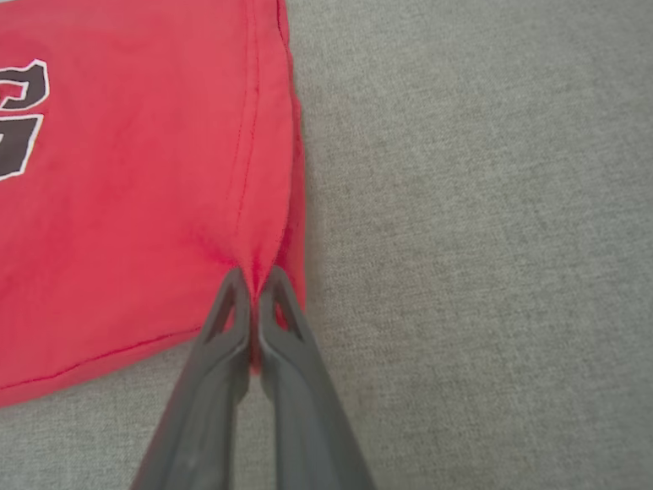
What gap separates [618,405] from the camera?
12.3 cm

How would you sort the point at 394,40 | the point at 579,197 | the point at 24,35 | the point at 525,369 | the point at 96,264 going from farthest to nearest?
the point at 24,35
the point at 394,40
the point at 96,264
the point at 579,197
the point at 525,369

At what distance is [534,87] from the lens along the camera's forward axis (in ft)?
0.569

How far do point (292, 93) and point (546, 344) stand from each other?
0.463 feet

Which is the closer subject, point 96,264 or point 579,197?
point 579,197

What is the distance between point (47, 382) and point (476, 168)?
188 mm

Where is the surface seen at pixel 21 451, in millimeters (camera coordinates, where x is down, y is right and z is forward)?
(82, -120, 143)

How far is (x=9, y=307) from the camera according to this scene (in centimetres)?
16.6

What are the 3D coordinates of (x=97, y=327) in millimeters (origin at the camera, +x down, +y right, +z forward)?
(33, -93, 156)

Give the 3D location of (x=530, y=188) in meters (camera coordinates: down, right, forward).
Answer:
(-0.019, 0.070, 0.154)

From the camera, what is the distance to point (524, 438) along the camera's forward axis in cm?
12.3

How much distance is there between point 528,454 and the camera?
0.397 ft

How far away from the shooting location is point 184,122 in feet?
0.631

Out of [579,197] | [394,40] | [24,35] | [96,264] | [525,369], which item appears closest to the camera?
[525,369]

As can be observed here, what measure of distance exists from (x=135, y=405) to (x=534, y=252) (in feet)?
0.491

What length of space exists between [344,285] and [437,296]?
0.031 metres

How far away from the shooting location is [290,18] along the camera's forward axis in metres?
0.224

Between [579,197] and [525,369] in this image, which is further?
[579,197]

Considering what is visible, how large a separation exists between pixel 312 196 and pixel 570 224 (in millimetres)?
88

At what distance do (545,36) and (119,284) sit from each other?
205 mm

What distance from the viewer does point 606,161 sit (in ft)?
0.507

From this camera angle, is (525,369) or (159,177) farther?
(159,177)

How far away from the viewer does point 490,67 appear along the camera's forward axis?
0.596 ft
